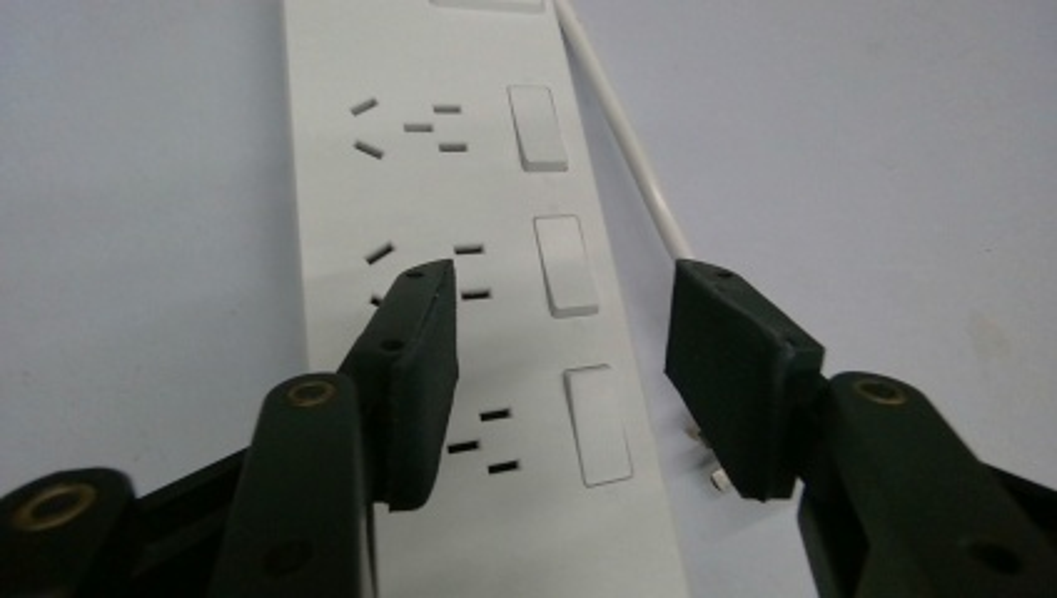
- how far and which way, in camera directions (left/right, up/down, forward/back), is the power strip located at (442, 160) from the switch located at (589, 382)? Measure in inches. Positive means right and up and forward.
= (-1.6, +2.4, +0.3)
- Is the switch located at (589, 382) too wide for the robot's fingers, which open to 1 in? True or false?
= False.
